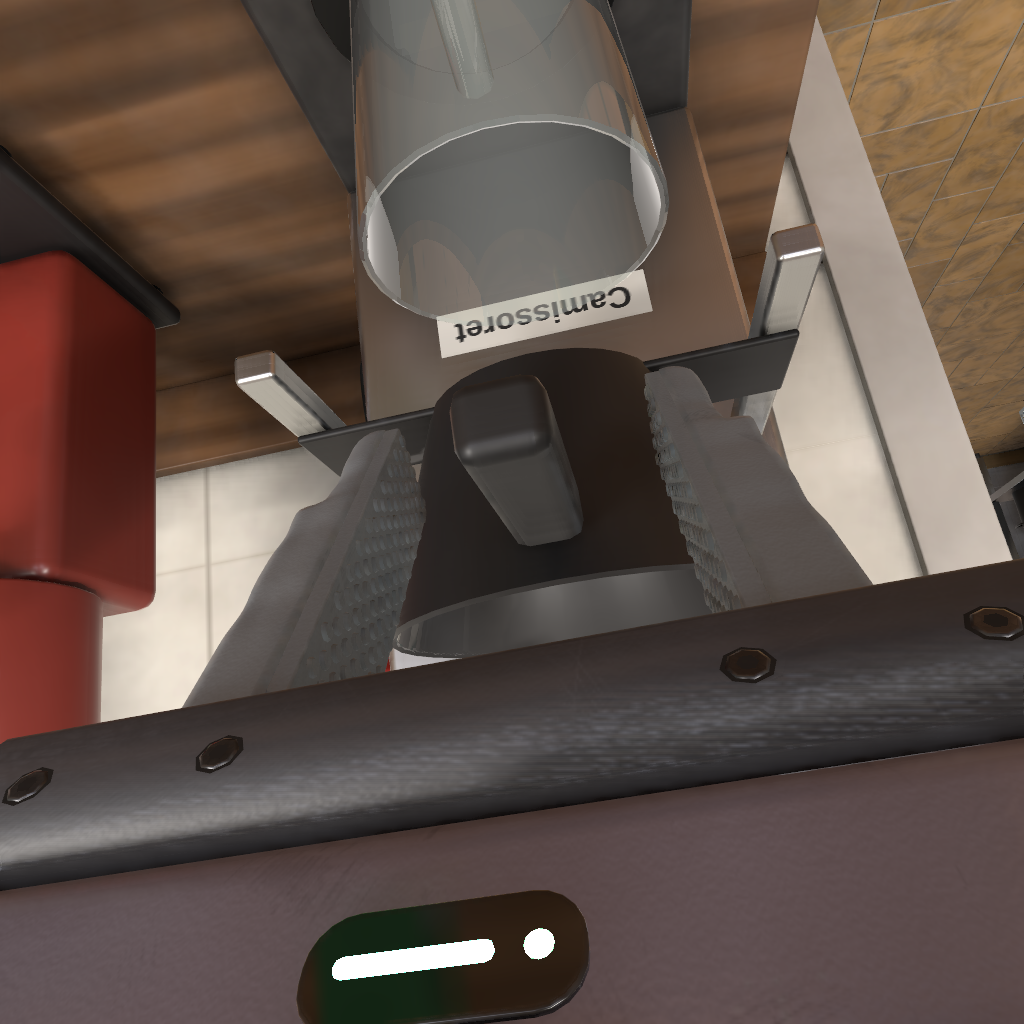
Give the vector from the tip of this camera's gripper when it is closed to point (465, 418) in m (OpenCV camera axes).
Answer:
(-0.013, 0.000, -0.051)

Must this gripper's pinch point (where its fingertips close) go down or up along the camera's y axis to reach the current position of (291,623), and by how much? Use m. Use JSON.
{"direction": "down", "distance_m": 0.032}

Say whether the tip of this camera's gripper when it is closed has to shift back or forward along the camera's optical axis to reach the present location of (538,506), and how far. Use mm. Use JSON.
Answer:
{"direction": "back", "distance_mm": 25}

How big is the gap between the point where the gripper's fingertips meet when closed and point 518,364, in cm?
5.3

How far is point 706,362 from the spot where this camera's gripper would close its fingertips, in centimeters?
9.1

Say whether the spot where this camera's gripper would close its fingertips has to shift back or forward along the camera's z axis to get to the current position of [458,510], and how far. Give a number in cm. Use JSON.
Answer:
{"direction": "forward", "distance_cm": 2.8}

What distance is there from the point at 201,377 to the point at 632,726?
70.0cm

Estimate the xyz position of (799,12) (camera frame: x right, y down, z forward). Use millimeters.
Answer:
(158, -275, 420)

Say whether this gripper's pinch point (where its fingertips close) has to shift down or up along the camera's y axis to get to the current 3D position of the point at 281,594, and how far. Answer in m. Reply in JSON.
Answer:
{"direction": "down", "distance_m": 0.029}

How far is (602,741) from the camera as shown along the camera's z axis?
6.3cm

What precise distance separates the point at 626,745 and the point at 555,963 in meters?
0.019

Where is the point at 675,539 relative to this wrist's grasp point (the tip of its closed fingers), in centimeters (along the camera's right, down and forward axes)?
(3.7, 2.3, 1.0)

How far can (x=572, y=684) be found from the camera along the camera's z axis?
0.071 meters

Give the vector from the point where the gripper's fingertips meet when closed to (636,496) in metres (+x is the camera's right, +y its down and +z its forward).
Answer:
(0.028, 0.012, 0.016)

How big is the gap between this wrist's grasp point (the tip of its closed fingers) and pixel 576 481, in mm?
23

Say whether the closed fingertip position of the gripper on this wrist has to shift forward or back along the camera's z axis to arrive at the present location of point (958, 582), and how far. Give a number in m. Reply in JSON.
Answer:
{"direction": "back", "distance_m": 0.115}

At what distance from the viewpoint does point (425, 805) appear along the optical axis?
6.2 cm

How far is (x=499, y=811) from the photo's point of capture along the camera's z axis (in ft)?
0.202

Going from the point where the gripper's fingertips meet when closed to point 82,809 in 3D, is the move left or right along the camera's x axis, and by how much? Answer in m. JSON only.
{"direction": "left", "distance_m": 0.045}

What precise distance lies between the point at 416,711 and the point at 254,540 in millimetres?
619
